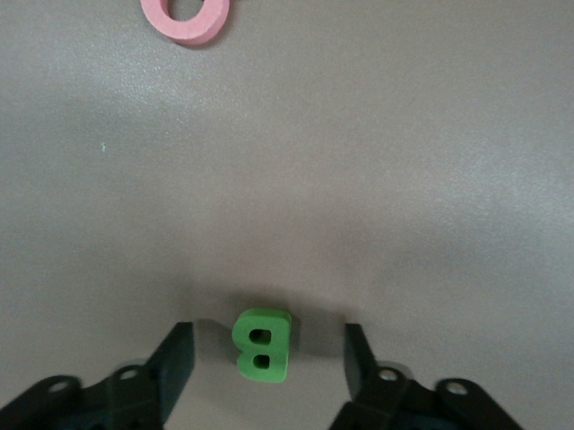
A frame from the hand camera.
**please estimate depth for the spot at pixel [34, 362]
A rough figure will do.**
17 cm

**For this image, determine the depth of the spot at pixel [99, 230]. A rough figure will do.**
16 cm

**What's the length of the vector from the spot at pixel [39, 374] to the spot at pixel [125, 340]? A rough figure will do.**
5 cm

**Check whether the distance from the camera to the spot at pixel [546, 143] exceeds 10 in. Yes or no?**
No

